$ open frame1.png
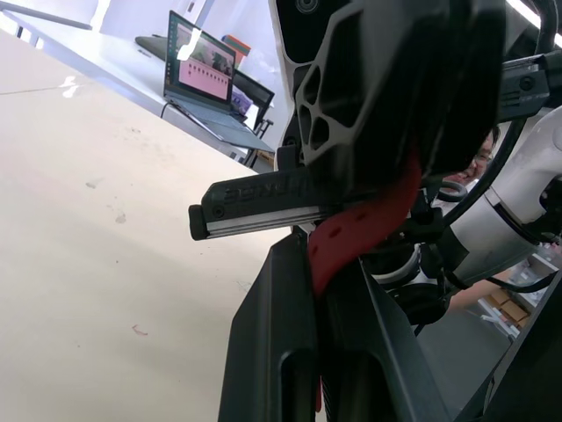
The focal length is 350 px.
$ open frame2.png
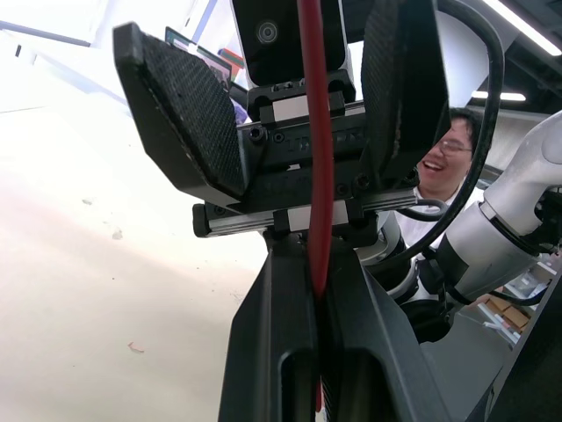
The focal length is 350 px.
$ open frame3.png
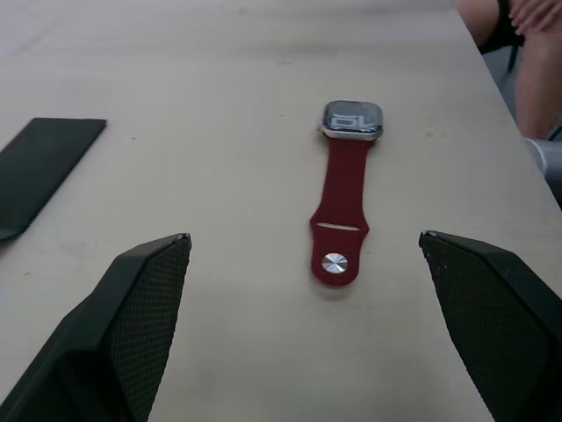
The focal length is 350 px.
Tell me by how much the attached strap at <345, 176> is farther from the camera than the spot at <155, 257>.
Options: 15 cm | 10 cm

10 cm

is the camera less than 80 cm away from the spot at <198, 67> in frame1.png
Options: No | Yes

No

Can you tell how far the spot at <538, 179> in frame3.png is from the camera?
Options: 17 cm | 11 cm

17 cm

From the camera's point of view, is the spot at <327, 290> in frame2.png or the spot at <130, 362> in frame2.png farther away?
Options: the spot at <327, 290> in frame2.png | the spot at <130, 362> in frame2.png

the spot at <130, 362> in frame2.png

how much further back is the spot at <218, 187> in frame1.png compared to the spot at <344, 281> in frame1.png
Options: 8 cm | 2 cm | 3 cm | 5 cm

3 cm

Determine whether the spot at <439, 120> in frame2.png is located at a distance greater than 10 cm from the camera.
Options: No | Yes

No

